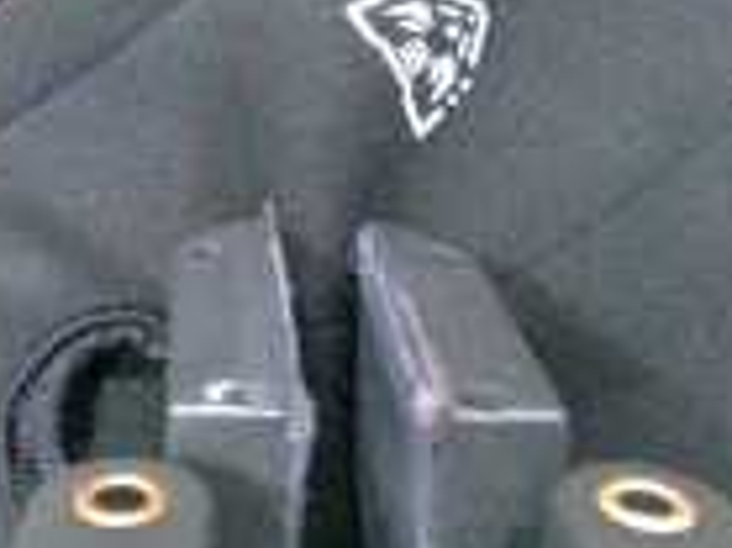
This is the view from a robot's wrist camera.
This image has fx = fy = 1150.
> Quick one: depth of the surface at (492, 408), in m?
Relative to the camera, the surface at (492, 408) sits at a depth of 0.073 m.
> From the camera's point of view, is the surface at (118, 508) or the surface at (318, 292) farther away?
In this photo, of the surface at (318, 292) and the surface at (118, 508), the more distant one is the surface at (318, 292).
> Along the viewing direction, how far away is the surface at (602, 424), in m?
In this image, the depth of the surface at (602, 424) is roughly 0.097 m.
> Let me know whether the surface at (634, 155) is farther from the camera than 0.25 m.
no
> Judging by depth only, is the surface at (129, 81) nearer to the viewer than the surface at (550, 476)?
no
> The surface at (118, 508) and the surface at (634, 155): distance, in m?
The estimated distance from the surface at (634, 155) to the surface at (118, 508) is 0.056 m.
> What distance separates the surface at (550, 476) from the surface at (602, 424), in m?
The Euclidean distance from the surface at (550, 476) to the surface at (602, 424) measures 0.024 m.
